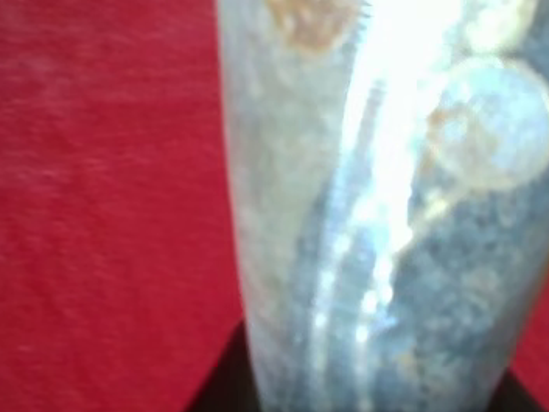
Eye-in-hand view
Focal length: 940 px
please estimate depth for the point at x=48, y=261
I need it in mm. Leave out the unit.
287

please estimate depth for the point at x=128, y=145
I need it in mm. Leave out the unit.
275

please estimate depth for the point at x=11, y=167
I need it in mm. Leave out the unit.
279

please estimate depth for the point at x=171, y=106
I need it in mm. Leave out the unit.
270

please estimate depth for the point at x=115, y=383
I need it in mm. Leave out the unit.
297

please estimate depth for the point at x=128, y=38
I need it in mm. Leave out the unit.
265

